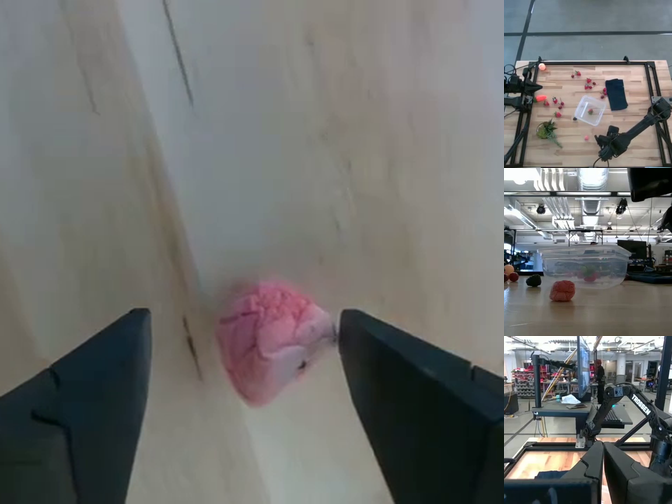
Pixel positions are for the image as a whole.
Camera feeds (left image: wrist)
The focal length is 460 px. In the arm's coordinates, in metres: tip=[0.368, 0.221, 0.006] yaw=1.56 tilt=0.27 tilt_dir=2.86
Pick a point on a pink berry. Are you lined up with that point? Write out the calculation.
Pink berry: pixel (269, 340)
Where the gripper would land: (259, 327)
Error right in the picture ≈ 0.002 m
Error up in the picture ≈ -0.003 m
Picture right, in the arm's axes = (cos(yaw), sin(yaw)) = (cos(1.56), sin(1.56)) = (0.011, 1.000)
Picture up, in the arm's axes = (-sin(yaw), cos(yaw)) = (-1.000, 0.011)
Move = error right · picture right + error up · picture up = 0.002 · (0.011, 1.000) + (-0.003) · (-1.000, 0.011) = (0.003, 0.002) m
Goal = tip + move = (0.368, 0.221) + (0.003, 0.002) = (0.371, 0.223) m
Distance to move = √(0.003² + 0.002²) = 0.004 m
Lined up (within 0.02 m)? 0.004 < 0.02, so yes
